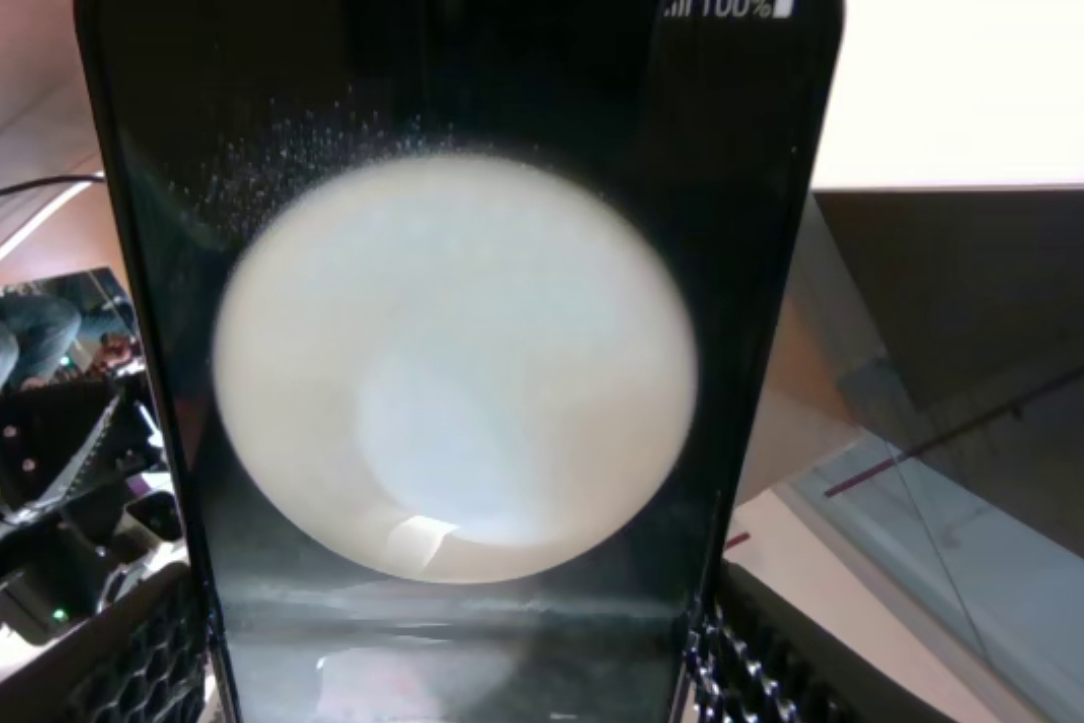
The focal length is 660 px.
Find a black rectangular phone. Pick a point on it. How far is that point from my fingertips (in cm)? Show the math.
Where the fingertips would meet: at (450, 600), depth ≈ 9.5 cm
Black rectangular phone: at (648, 98), depth ≈ 6.4 cm
Ahead = object depth - fingertip depth = 6.4 - 9.5 = -3.1 cm
Right of the fingertips ≈ 2.0 cm
Down from the fingertips ≈ -6.0 cm
Straight-line distance = √(ahead² + right² + down²) = √((-3.1)² + 2.0² + (-6.0)²) = 7.0 cm
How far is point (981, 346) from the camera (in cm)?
78.4
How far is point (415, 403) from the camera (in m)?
0.077
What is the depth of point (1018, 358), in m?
0.738
